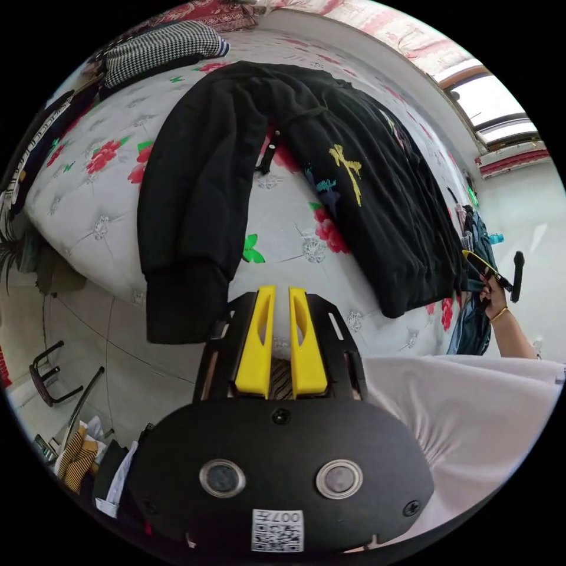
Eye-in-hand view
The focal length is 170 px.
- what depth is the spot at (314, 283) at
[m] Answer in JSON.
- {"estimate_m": 0.238}
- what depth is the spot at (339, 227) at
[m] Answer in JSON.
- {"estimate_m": 0.256}
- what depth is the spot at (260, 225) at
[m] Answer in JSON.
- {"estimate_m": 0.217}
